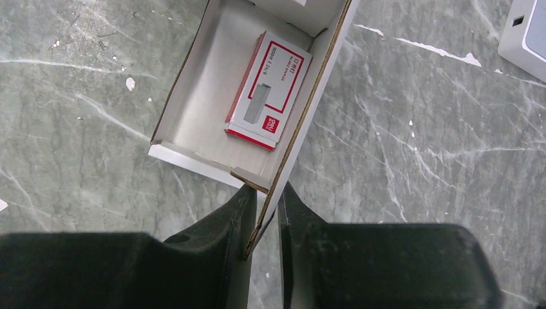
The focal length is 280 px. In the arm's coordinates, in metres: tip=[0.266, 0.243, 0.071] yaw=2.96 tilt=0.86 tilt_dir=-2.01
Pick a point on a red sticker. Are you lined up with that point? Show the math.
Red sticker: pixel (270, 125)
Where the gripper would land, going straight down: (246, 174)
Gap right in the image ~ 0.014 m
Gap up in the image ~ 0.036 m
Image right, in the arm's axes = (cos(yaw), sin(yaw)) = (cos(2.96), sin(2.96)) = (-0.984, 0.181)
Image up, in the arm's axes = (-sin(yaw), cos(yaw)) = (-0.181, -0.984)
Move = gap right * image right + gap up * image up = 0.014 * (-0.984, 0.181) + 0.036 * (-0.181, -0.984) = (-0.020, -0.033) m
New position = tip + move = (0.266, 0.243) + (-0.020, -0.033) = (0.246, 0.210) m
Distance to move = sqrt((-0.020)**2 + (-0.033)**2) = 0.039 m
Lined up (within 0.02 m)? 0.039 >= 0.02, so no
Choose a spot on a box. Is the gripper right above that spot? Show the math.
Box: pixel (275, 72)
Where the gripper would land, going straight down: (246, 174)
Gap right in the image ~ 0.017 m
Gap up in the image ~ 0.072 m
Image right, in the arm's axes = (cos(yaw), sin(yaw)) = (cos(2.96), sin(2.96)) = (-0.984, 0.181)
Image up, in the arm's axes = (-sin(yaw), cos(yaw)) = (-0.181, -0.984)
Move = gap right * image right + gap up * image up = 0.017 * (-0.984, 0.181) + 0.072 * (-0.181, -0.984) = (-0.030, -0.068) m
New position = tip + move = (0.266, 0.243) + (-0.030, -0.068) = (0.236, 0.175) m
Distance to move = sqrt((-0.030)**2 + (-0.068)**2) = 0.074 m
Lined up (within 0.02 m)? 0.074 >= 0.02, so no
